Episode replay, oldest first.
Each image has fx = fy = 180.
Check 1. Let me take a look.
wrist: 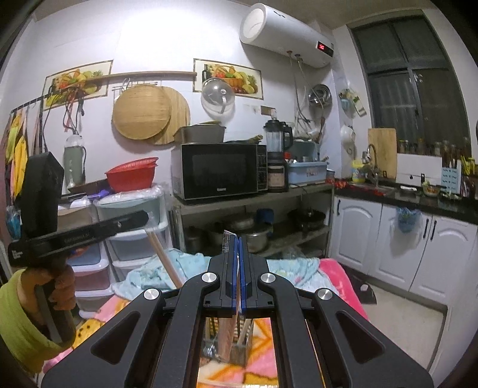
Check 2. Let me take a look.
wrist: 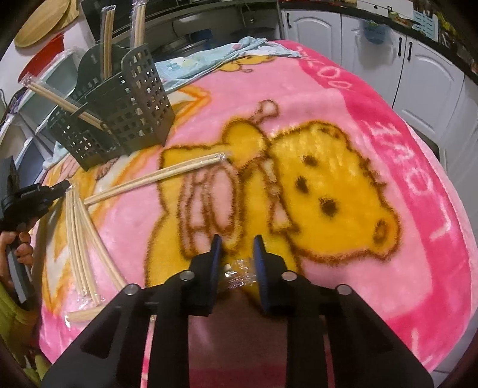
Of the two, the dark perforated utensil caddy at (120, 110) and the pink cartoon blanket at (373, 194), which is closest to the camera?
the pink cartoon blanket
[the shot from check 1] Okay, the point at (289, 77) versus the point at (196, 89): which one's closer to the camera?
the point at (196, 89)
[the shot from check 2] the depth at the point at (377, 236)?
4.1 inches
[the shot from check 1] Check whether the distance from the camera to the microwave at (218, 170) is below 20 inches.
no
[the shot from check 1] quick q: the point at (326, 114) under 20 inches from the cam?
no
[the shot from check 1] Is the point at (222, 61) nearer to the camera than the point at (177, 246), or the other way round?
the point at (177, 246)
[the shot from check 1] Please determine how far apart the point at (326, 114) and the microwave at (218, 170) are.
52.7 inches
